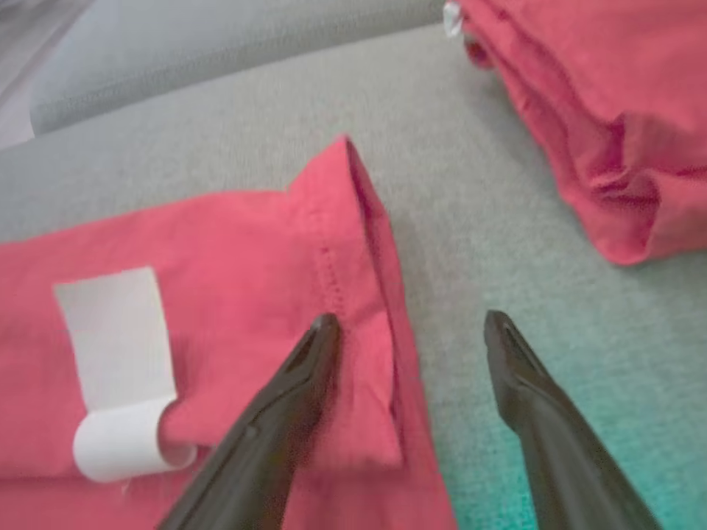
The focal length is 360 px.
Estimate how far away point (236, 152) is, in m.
0.173
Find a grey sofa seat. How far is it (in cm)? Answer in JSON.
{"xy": [703, 347], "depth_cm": 10.1}
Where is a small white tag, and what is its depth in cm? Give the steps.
Location: (111, 304)
Edge pixels: (99, 277), (139, 475)
Span in the image = √((139 - 99)² + (475 - 277)²) = 202 px
Physical span ≈ 5.0 cm
Distance = focal length · physical span / span in the image = 360 · 5.0 / 202 = 8.9 cm
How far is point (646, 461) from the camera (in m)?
0.089
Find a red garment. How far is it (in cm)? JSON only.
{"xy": [268, 258], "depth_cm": 11.8}
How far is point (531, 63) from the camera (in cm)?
11.9
